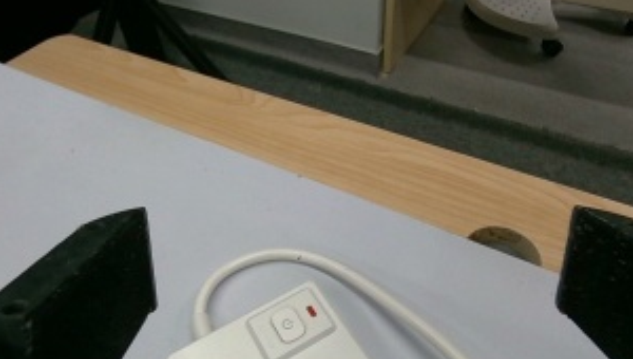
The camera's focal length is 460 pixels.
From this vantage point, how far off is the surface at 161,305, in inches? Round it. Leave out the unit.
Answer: 11
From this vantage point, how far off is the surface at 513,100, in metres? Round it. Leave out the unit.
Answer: 1.43
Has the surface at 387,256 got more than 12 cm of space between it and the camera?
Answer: yes
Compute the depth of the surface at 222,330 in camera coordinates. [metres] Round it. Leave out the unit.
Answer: 0.23
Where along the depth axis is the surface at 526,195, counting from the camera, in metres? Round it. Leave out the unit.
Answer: 0.34
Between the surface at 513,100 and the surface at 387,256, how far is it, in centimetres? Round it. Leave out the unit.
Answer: 131
